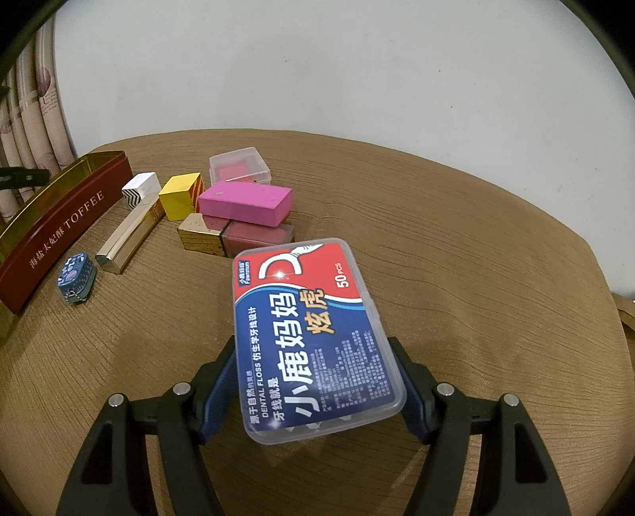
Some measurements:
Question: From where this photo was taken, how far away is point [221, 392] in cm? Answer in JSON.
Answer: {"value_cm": 7.2}

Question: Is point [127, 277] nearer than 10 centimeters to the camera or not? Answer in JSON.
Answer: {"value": false}

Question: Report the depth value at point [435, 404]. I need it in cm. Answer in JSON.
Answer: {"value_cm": 6.4}

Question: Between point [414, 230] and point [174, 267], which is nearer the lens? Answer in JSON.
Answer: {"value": "point [174, 267]"}

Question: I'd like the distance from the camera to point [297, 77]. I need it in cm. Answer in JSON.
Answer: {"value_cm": 24.0}

